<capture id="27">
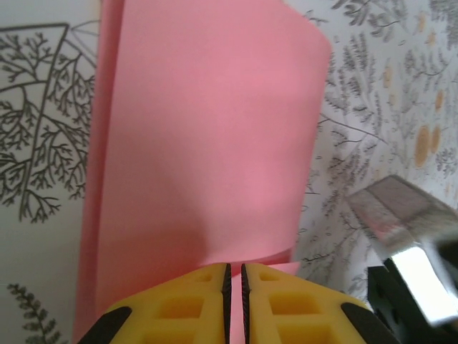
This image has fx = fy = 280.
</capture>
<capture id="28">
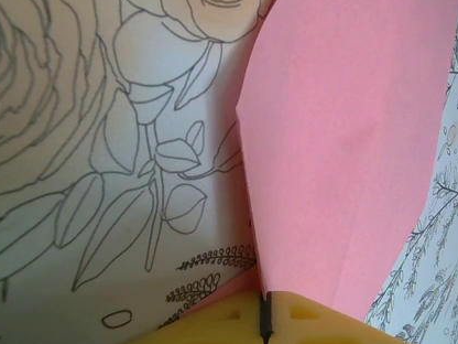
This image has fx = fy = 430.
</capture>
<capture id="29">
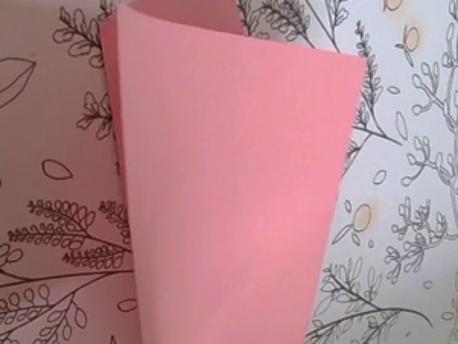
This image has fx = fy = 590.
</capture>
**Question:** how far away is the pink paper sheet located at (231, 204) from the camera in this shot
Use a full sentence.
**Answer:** The camera sees the pink paper sheet located at (231, 204) at a depth of 13.5 centimetres.

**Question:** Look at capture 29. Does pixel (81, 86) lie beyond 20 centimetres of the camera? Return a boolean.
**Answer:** False

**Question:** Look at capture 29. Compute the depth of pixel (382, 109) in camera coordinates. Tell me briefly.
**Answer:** Measured from the camera, pixel (382, 109) is 18.4 centimetres away.

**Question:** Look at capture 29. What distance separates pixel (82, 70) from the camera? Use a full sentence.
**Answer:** Relative to the camera, pixel (82, 70) sits at a depth of 11.2 centimetres.

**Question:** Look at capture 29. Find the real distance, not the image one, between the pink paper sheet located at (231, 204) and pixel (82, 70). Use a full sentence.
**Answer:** Between the pink paper sheet located at (231, 204) and pixel (82, 70), the distance is 4.5 centimetres.

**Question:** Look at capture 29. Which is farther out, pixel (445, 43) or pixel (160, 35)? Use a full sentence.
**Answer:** In terms of distance to the camera, between pixel (445, 43) and pixel (160, 35) the larger belongs to pixel (445, 43).

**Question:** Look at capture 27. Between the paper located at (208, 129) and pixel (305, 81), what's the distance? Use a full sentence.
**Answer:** Measured in 3D, the distance from the paper located at (208, 129) to pixel (305, 81) is 5.9 centimetres.

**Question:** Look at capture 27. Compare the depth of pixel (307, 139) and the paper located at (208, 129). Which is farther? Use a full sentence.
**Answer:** Comparing the paper located at (208, 129) and pixel (307, 139), the more distant object is pixel (307, 139).

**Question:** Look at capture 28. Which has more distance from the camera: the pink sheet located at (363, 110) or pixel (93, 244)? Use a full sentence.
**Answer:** Of pixel (93, 244) and the pink sheet located at (363, 110), the one sitting further away is the pink sheet located at (363, 110).

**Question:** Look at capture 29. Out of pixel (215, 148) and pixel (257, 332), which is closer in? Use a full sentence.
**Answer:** Weighing pixel (215, 148) against pixel (257, 332) for camera distance, the nearer is pixel (215, 148).

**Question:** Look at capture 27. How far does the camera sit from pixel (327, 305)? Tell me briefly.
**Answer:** Pixel (327, 305) is at a depth of 6.2 centimetres.

